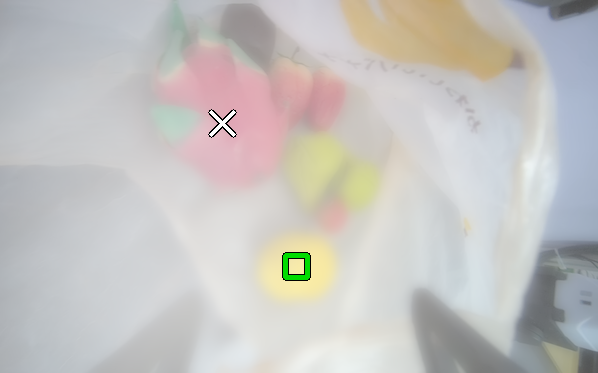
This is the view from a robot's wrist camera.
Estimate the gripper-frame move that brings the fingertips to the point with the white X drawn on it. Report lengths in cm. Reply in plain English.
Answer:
Go 5.0 centimeters to the left, 5.9 centimeters up and 7.9 centimeters forward.
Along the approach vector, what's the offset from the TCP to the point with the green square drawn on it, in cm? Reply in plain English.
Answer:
Roughly 8.5 centimeters ahead of the tips.
